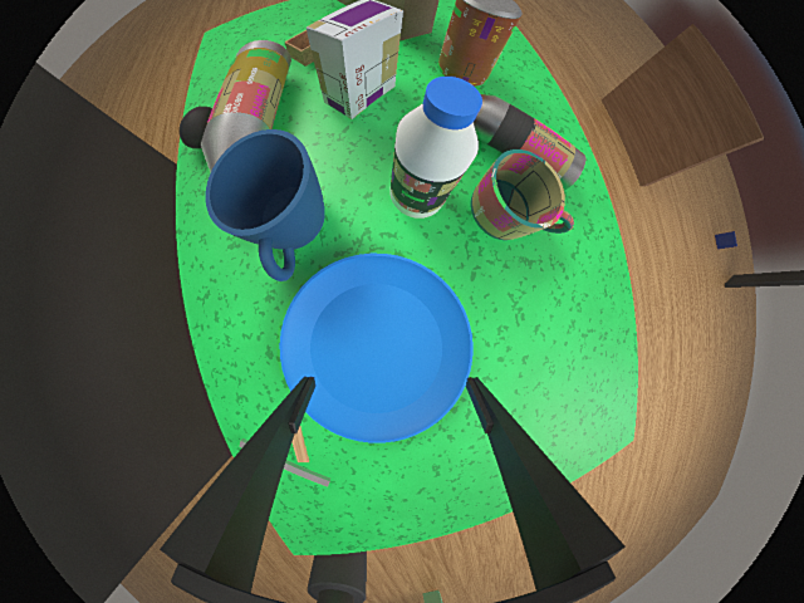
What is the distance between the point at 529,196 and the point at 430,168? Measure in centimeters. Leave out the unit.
15.0

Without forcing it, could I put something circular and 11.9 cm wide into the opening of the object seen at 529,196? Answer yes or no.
no

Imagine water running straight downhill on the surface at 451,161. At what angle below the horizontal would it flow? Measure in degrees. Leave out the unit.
63

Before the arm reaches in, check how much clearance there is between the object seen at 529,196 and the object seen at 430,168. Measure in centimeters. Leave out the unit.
2.4

